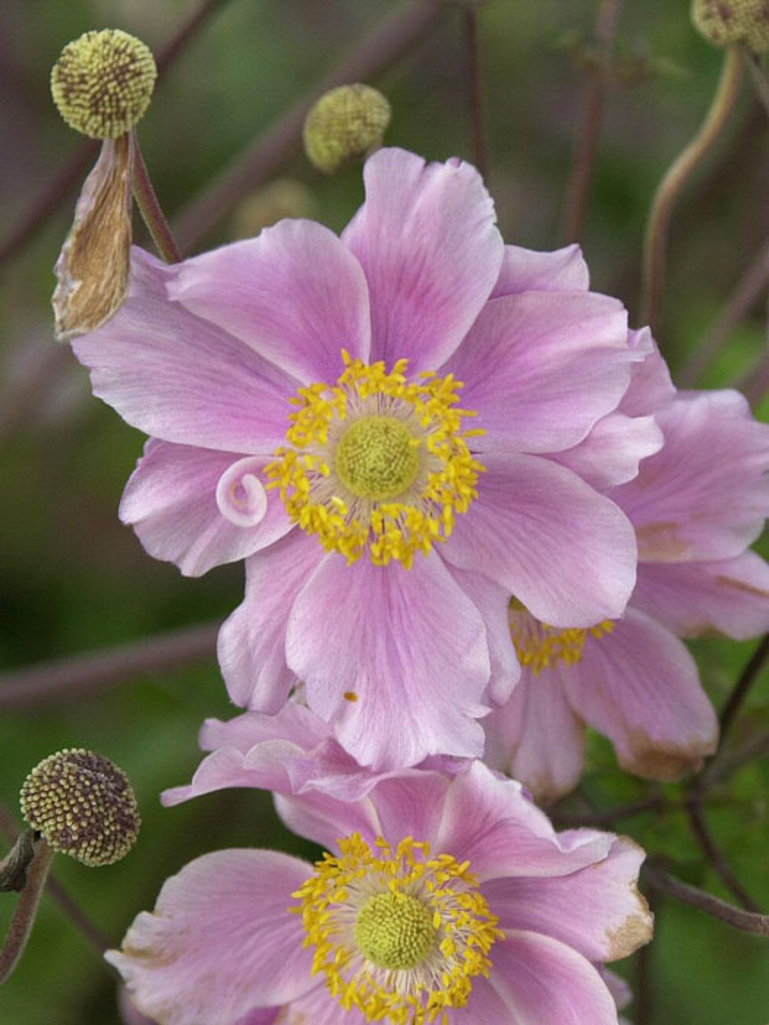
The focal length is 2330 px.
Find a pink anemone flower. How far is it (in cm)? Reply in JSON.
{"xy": [378, 453], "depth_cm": 27.0}
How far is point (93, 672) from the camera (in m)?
0.338
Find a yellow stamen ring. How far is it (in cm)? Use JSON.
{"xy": [377, 461], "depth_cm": 27.0}
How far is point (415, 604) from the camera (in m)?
0.265
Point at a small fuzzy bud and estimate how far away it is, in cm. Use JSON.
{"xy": [82, 806], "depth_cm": 24.3}
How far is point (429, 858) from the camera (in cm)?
26.7
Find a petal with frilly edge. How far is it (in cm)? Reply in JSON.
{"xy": [424, 255], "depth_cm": 25.3}
